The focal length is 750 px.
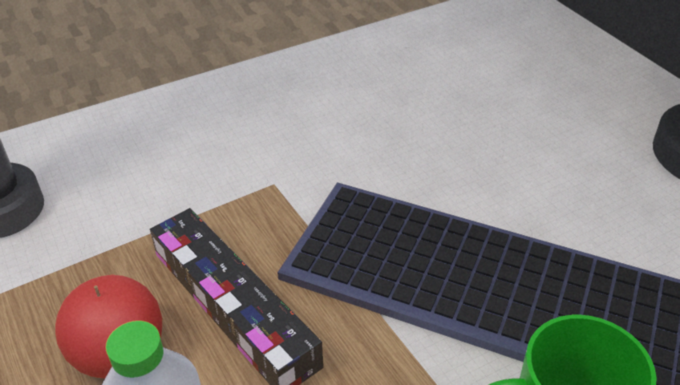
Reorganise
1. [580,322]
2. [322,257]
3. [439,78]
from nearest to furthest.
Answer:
[580,322], [322,257], [439,78]

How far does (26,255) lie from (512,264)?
0.448 meters

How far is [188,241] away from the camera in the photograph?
0.656m

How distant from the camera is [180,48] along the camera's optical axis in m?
2.366

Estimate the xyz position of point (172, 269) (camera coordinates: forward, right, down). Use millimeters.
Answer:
(669, -150, 69)

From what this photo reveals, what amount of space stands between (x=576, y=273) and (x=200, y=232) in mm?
332

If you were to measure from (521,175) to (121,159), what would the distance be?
0.423 meters

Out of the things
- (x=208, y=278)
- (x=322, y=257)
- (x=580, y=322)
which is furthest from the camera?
(x=322, y=257)

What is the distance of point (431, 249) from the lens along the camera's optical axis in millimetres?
672

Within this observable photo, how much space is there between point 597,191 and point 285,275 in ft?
1.080

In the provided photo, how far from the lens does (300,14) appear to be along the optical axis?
99.00 inches

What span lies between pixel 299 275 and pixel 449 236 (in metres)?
0.143

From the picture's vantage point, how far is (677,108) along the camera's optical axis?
0.792m

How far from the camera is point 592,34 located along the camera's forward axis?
970 millimetres

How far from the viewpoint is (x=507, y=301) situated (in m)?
0.627

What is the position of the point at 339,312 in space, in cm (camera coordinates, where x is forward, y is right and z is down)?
(64.3, 0.0, 10.3)

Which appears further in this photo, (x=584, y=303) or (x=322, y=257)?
(x=322, y=257)

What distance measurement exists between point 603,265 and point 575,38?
1.359 ft

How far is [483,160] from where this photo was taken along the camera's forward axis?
78.8 cm

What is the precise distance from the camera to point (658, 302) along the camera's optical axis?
0.627 metres

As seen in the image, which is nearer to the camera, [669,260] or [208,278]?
[208,278]

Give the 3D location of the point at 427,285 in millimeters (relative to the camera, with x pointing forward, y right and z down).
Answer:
(642, 75, 80)

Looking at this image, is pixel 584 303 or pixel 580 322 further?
pixel 584 303
